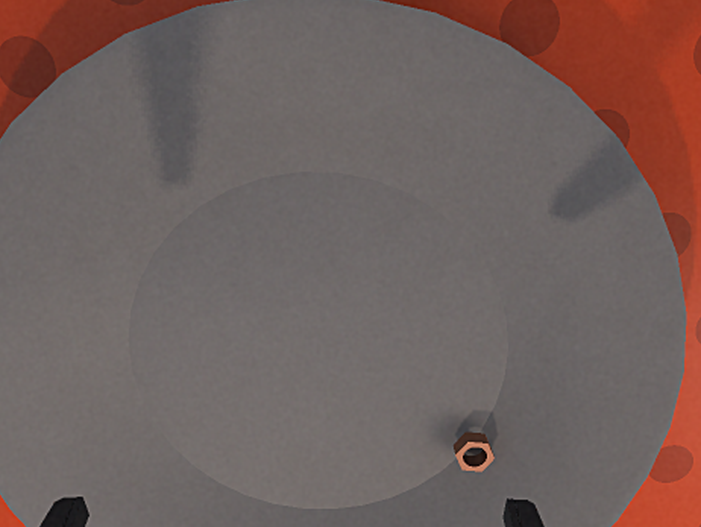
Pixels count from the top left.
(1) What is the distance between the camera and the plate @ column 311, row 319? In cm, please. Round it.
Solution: 18
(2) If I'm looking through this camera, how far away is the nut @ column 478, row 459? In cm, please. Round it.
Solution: 19
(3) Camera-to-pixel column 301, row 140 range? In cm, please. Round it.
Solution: 16
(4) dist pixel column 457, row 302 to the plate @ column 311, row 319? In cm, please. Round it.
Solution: 4
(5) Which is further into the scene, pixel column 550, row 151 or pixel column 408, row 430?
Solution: pixel column 408, row 430
